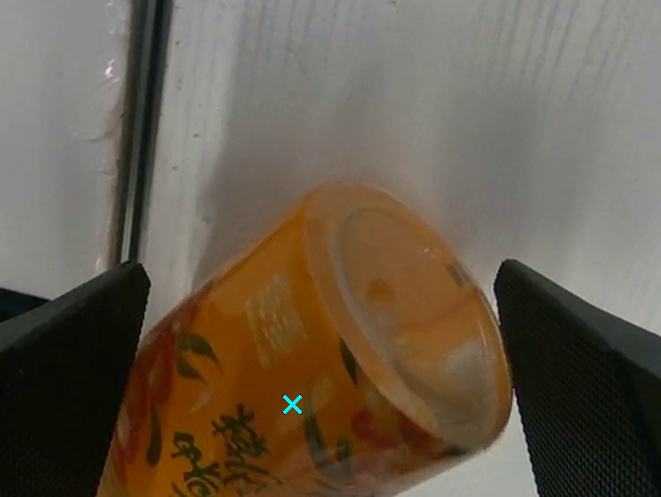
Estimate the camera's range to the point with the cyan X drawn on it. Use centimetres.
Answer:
11.3 cm.
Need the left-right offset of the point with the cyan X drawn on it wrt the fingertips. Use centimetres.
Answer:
0.2 cm left.
